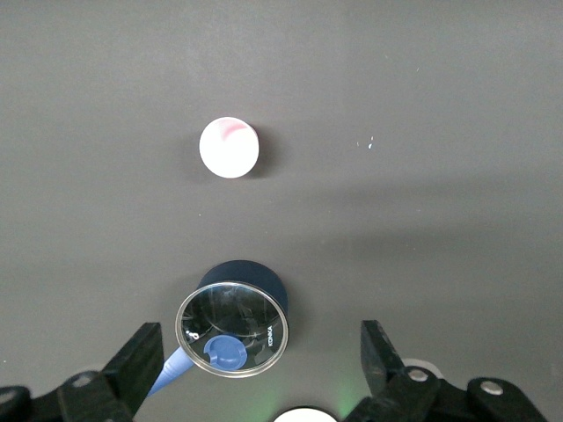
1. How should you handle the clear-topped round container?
Grip it gently by its sides and keep it upright.
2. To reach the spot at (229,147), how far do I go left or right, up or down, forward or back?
Left: 2.4 inches; up: 4.9 inches; forward: 11.4 inches
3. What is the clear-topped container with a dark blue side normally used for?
Holding things
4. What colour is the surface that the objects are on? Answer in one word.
Grey
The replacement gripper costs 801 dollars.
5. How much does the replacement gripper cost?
801 dollars
